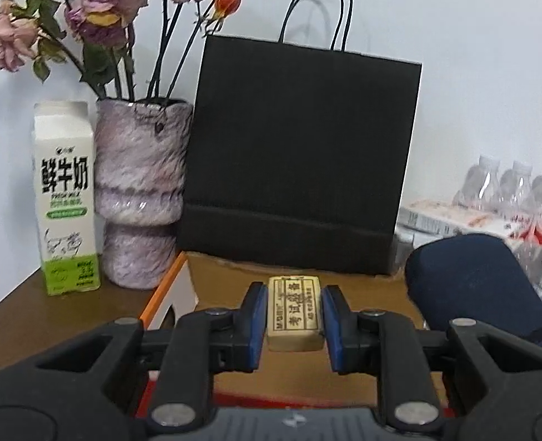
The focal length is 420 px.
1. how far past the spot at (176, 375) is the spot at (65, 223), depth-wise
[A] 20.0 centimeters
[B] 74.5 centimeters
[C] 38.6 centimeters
C
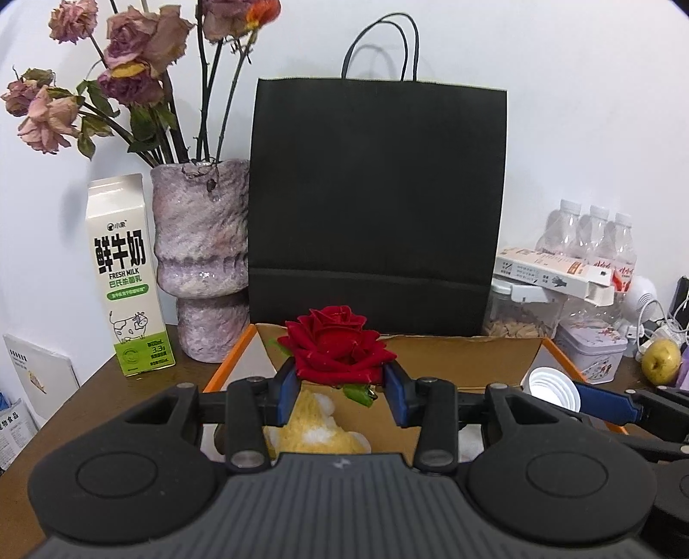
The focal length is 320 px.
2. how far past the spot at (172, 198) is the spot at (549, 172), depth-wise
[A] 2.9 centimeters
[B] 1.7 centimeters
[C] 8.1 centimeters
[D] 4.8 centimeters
C
